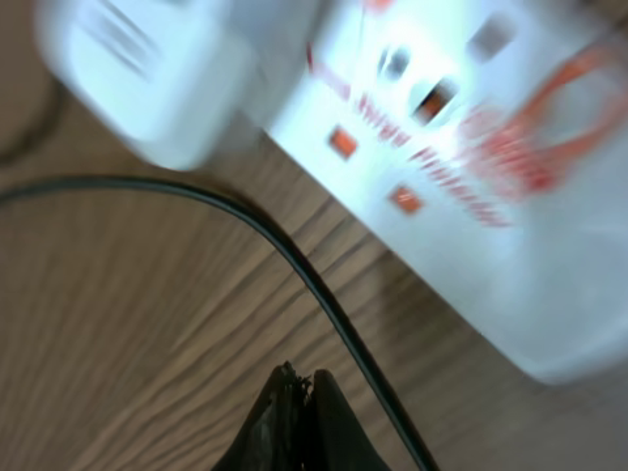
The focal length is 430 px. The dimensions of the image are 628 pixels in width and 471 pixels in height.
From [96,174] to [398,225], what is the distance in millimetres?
127

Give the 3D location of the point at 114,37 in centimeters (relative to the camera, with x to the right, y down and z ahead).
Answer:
(-3.9, -3.9, 8.3)

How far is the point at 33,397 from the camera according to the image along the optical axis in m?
0.25

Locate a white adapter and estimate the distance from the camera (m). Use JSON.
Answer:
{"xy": [144, 79], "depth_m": 0.085}

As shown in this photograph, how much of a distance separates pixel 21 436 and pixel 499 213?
317mm

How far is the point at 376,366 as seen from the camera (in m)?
0.15

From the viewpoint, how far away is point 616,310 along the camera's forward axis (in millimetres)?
104

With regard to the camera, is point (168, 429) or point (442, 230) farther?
point (168, 429)

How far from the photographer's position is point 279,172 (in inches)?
5.59

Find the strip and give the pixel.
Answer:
(484,170)

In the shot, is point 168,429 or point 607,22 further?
point 168,429

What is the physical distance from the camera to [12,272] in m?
0.22

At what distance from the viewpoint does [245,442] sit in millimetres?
61

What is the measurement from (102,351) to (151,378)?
3.0 centimetres

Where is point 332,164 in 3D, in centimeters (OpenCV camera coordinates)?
(0.5, -2.0, 11.9)

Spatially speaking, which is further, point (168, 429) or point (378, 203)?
point (168, 429)

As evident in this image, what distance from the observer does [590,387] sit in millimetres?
127

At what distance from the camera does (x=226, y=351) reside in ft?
0.58

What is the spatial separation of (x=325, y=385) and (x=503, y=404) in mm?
88
